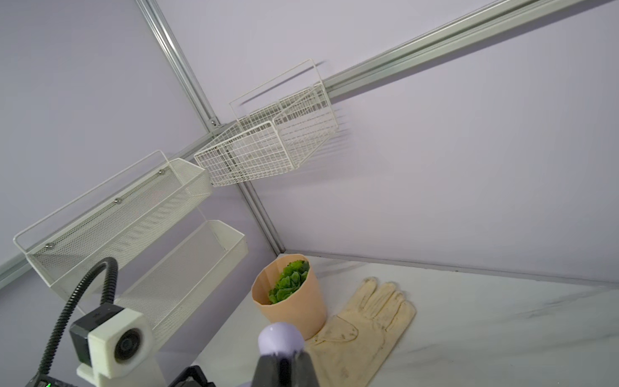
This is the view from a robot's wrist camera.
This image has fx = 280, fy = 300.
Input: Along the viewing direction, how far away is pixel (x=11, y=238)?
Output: The depth is 459 millimeters.
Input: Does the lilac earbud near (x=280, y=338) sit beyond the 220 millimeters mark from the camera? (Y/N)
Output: N.
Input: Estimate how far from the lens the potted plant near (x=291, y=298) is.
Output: Its depth is about 509 millimeters.
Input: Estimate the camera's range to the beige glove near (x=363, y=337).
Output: The camera is 518 millimeters from the beige glove near (x=363, y=337).
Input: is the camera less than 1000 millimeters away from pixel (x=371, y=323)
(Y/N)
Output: Y.
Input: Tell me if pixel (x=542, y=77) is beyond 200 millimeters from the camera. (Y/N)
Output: Y.
